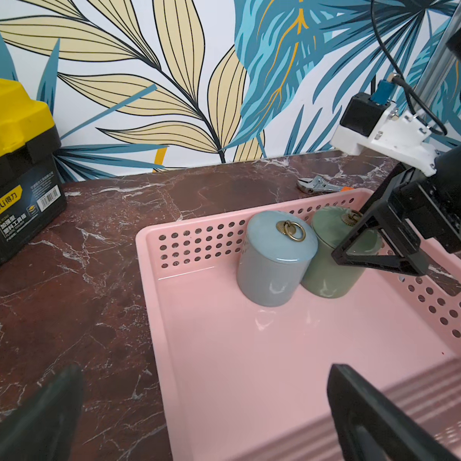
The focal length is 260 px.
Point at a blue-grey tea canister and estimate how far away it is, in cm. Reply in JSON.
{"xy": [280, 247], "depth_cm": 27.2}
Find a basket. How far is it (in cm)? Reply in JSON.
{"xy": [460, 357], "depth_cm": 29.0}
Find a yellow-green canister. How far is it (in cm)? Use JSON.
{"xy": [329, 279], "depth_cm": 31.6}
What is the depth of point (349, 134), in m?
0.250
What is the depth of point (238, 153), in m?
0.612
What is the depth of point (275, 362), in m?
0.278
